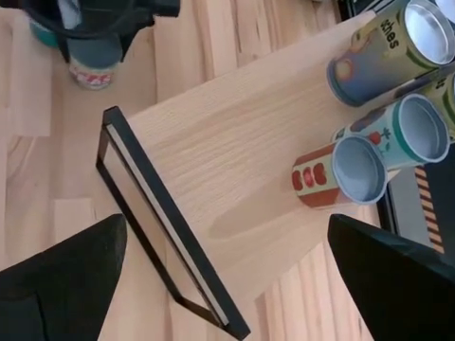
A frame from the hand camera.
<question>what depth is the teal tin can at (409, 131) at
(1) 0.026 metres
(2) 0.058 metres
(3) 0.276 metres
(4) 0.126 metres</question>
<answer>(3) 0.276 metres</answer>
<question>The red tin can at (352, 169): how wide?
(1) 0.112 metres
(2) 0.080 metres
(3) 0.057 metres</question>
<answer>(3) 0.057 metres</answer>
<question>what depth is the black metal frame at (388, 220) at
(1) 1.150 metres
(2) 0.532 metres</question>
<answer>(2) 0.532 metres</answer>
